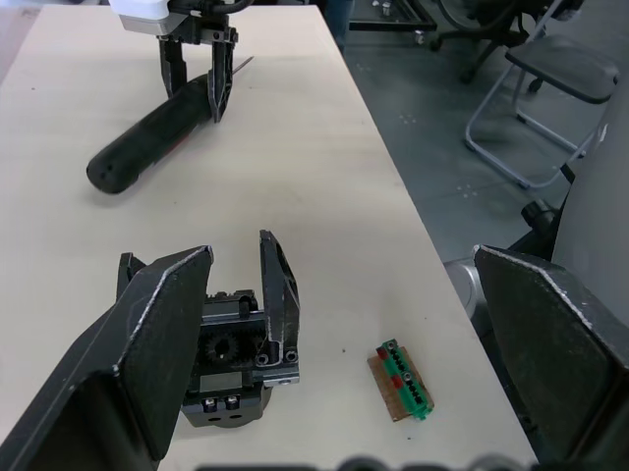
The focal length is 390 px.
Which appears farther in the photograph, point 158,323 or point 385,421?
point 385,421

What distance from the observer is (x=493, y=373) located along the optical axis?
0.248m

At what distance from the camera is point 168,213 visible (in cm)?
32.1

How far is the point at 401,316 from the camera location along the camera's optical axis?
10.70 inches

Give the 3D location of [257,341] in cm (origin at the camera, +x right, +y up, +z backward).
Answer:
(-2.8, -5.4, -19.1)

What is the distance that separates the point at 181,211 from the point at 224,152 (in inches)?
3.19

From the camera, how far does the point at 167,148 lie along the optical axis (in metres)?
0.340

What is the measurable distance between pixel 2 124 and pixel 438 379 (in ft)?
1.554

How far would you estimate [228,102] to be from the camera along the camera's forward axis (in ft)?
1.383

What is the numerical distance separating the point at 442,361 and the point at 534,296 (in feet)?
0.646

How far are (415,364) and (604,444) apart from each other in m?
0.198

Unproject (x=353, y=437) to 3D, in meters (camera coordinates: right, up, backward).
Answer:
(0.023, -0.118, -0.222)

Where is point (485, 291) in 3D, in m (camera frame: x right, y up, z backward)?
(0.043, -0.015, -0.096)

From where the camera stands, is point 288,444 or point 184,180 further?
point 184,180

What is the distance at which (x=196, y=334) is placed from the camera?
8.9 cm

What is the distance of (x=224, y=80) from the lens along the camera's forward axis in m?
0.358

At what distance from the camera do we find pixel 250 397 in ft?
0.581

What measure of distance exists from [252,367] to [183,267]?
0.115 meters

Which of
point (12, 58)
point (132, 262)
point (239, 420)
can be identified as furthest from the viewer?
point (12, 58)

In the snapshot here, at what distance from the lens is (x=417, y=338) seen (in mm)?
262

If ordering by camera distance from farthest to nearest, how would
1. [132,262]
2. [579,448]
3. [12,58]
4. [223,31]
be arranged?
1. [12,58]
2. [223,31]
3. [132,262]
4. [579,448]

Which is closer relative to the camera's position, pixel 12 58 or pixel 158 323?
pixel 158 323

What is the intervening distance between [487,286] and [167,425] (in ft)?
0.255
